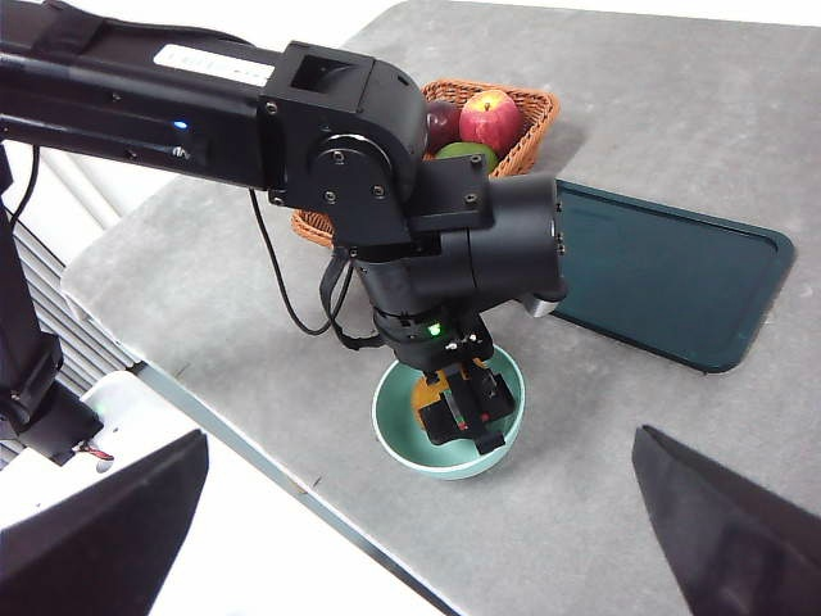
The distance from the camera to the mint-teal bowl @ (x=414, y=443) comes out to 46.9cm.
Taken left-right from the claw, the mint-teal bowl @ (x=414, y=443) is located 0.5cm to the left.
